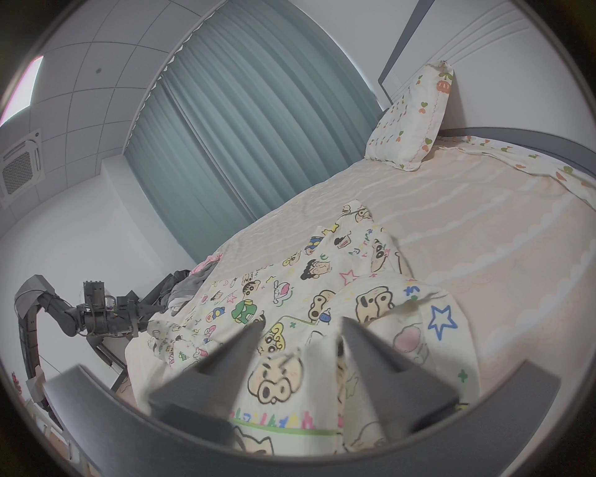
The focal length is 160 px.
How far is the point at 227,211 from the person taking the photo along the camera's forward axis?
188.3cm

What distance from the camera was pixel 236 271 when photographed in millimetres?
526

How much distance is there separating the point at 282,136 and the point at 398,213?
1484 millimetres

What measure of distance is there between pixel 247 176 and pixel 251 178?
0.04 metres

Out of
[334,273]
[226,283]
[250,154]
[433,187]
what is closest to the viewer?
[334,273]

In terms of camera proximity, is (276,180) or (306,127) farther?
(276,180)

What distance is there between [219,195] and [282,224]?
1.44m

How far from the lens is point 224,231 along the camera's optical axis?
2042 millimetres

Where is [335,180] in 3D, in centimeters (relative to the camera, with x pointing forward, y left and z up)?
(93.5, -23.3, 35.8)

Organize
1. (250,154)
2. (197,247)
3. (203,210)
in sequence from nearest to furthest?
(250,154)
(203,210)
(197,247)

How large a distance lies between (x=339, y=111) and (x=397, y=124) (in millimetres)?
955

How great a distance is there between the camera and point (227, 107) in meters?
1.27

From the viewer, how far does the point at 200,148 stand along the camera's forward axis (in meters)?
1.53

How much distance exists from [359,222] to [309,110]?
1.45 metres

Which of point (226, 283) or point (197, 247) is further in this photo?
point (197, 247)

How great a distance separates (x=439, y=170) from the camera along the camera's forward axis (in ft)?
0.95

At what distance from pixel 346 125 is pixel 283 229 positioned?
124.0cm

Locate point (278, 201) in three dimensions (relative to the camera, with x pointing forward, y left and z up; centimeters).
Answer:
(170.7, 20.5, 40.6)

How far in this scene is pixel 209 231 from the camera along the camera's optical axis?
6.909ft

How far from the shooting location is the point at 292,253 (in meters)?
0.38

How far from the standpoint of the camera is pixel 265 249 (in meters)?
0.55

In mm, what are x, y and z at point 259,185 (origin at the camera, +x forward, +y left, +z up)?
(1655, 414, 574)

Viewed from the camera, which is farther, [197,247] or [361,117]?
[197,247]
